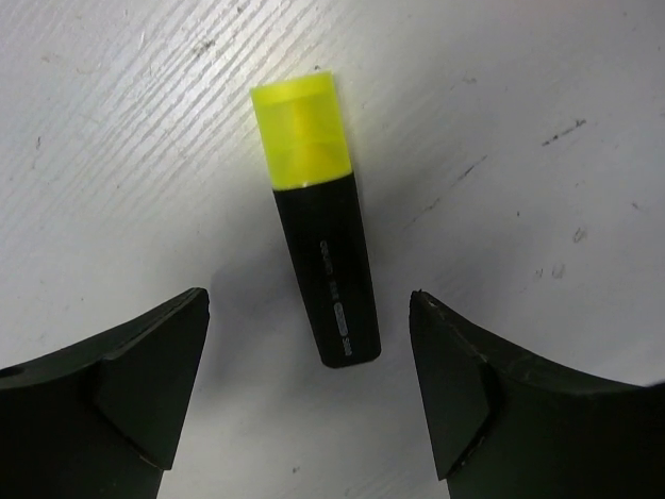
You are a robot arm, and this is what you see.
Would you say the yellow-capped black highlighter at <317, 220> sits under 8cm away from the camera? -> no
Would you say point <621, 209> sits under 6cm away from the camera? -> no
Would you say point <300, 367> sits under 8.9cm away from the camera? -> no
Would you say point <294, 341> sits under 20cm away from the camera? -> yes
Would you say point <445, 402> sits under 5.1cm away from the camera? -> no
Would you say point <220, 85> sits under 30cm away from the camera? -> yes
